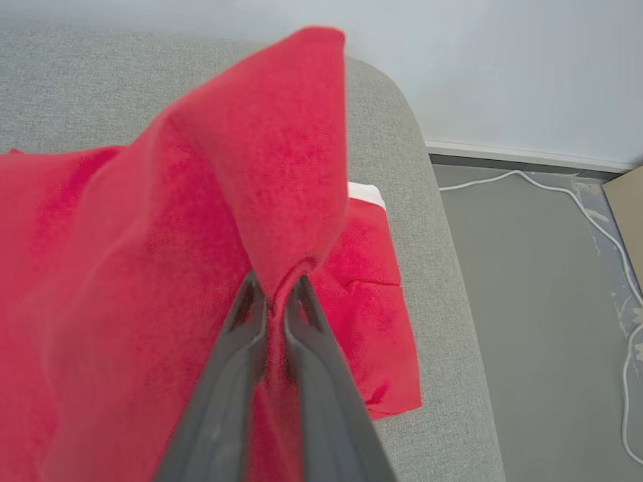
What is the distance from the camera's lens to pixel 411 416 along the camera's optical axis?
0.800 ft

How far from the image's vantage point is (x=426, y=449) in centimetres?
24.2

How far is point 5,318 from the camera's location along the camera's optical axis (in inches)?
5.75

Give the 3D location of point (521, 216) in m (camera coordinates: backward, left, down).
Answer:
(-0.880, -0.470, -0.058)

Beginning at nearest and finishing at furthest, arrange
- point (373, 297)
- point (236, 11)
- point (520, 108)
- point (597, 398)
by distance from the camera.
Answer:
point (373, 297)
point (236, 11)
point (520, 108)
point (597, 398)

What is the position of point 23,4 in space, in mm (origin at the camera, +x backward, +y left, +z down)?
(-339, 319, -256)

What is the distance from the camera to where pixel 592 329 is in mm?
835

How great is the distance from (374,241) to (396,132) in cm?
14.7

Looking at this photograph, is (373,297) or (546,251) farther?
(546,251)

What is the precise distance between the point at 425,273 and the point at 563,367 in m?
0.70

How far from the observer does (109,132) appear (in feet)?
0.75

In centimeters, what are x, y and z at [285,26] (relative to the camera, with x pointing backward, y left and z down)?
(-41.8, 4.2, -25.6)

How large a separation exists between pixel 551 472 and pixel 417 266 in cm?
70.1

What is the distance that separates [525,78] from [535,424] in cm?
63.9

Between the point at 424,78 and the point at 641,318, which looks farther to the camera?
the point at 641,318

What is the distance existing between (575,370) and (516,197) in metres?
0.40

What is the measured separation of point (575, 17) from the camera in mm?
447

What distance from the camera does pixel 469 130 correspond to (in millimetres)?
664

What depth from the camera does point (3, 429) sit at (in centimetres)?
13.8

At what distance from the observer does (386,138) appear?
32.8 centimetres

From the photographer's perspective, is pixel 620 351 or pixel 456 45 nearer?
pixel 456 45

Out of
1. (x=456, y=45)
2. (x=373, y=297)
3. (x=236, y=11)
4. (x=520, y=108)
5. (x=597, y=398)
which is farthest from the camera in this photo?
(x=597, y=398)

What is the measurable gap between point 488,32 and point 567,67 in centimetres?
15.6
